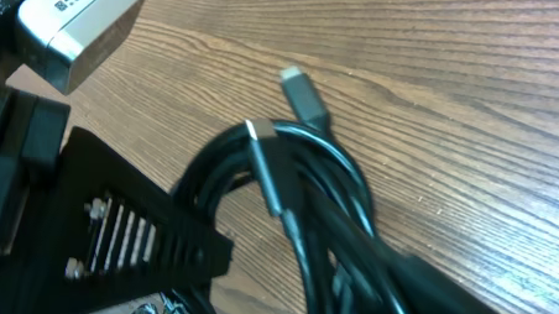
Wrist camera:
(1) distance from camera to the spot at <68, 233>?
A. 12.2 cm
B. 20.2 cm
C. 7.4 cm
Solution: A. 12.2 cm
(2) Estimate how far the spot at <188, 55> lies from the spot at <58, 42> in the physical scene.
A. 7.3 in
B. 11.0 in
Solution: B. 11.0 in
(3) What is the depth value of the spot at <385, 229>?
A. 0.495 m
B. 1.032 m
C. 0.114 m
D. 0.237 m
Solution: D. 0.237 m
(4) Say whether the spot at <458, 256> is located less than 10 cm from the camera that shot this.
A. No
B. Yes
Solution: A. No
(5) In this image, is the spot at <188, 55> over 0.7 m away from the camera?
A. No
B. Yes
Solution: A. No
